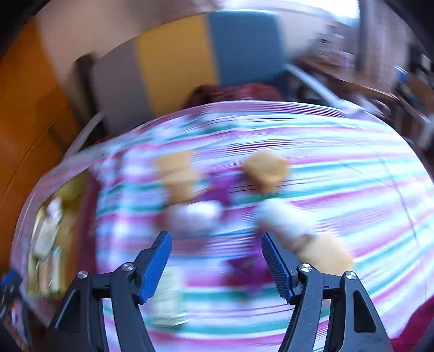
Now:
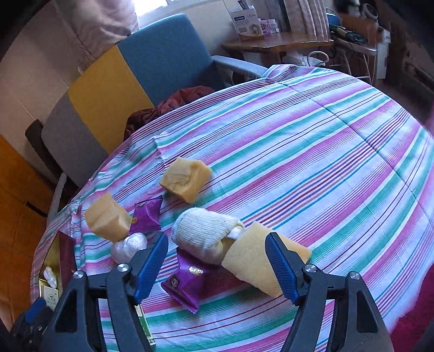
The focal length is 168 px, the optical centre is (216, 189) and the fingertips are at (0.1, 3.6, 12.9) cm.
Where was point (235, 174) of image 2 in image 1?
[308, 184]
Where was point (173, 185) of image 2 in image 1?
[259, 170]
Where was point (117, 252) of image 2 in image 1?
[178, 214]
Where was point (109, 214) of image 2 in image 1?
[187, 173]
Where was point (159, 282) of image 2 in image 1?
[223, 258]
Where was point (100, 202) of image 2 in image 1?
[179, 154]
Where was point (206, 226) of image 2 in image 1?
[294, 218]
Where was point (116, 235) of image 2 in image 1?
[182, 196]
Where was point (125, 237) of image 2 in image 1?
[195, 201]
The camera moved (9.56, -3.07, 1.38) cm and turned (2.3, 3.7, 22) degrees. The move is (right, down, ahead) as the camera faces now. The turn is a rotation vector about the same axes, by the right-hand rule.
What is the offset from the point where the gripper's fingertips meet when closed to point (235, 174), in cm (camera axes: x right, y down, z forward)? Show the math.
Match in image 1: (308, 184)
Lens distortion: too large to triangulate
Estimated depth ≈ 24.1 cm
Right of the camera = (x - centre x) × depth / focal length = (235 - 216) × 24.1 / 168 = 2.7 cm
Down from the camera = (y - centre y) × depth / focal length = (174 - 189) × 24.1 / 168 = -2.2 cm
From the fingertips = (right, down, depth) - fingertips = (2.7, -2.2, 24.1) - (0.1, 3.6, 12.9) = (2.6, -5.8, 11.2) cm
If I closed now, would that point be between the fingertips? no
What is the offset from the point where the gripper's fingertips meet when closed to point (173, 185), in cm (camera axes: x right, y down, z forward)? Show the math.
Match in image 1: (259, 170)
Lens distortion: small
Corrected for the turn = (259, 170) rotated by (-2.3, -3.7, -22) degrees = (239, 164)
Disparity in x = 239 - 173 = 66 px
Pixels from centre = 239 - 216 = 23 px
Depth = (focal length × move right - pixels from centre × move ahead) / disparity = (168 × 9.56 - 23 × 1.38) / 66 = (1606.08 - 31.74) / 66 = 1574.34 / 66 = 23.9 cm
Right of the camera = (x - centre x) × depth / focal length = (173 - 216) × 23.9 / 168 = -6.1 cm
Down from the camera = (y - centre y) × depth / focal length = (185 - 189) × 23.9 / 168 = -0.6 cm
From the fingertips = (right, down, depth) - fingertips = (-6.1, -0.6, 23.9) - (0.1, 3.6, 12.9) = (-6.2, -4.2, 11.0) cm
If I closed now, would that point be between the fingertips? no
